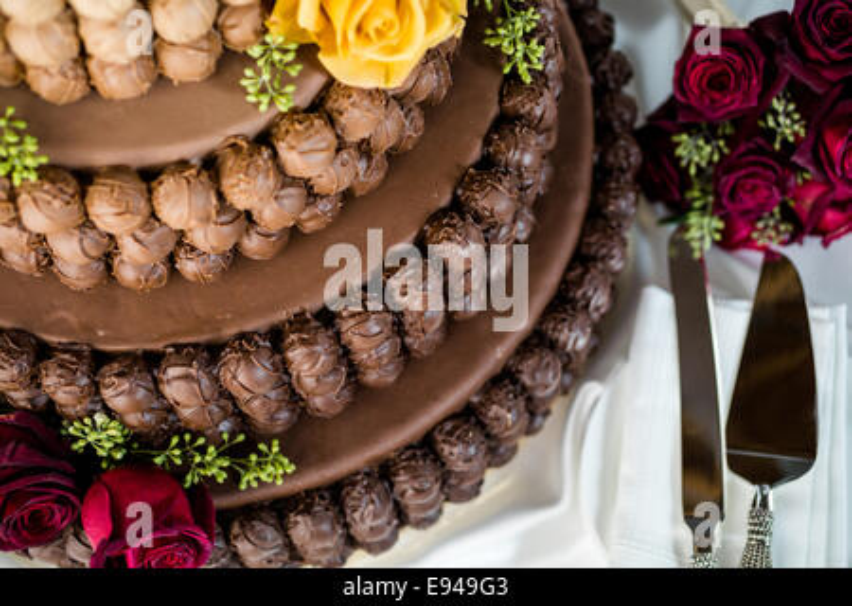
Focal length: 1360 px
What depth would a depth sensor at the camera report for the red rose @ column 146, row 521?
22.9 inches

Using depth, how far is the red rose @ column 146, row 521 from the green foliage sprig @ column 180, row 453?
1.4 inches

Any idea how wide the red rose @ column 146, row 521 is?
2.2 inches

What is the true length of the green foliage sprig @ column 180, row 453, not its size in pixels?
4.1 inches

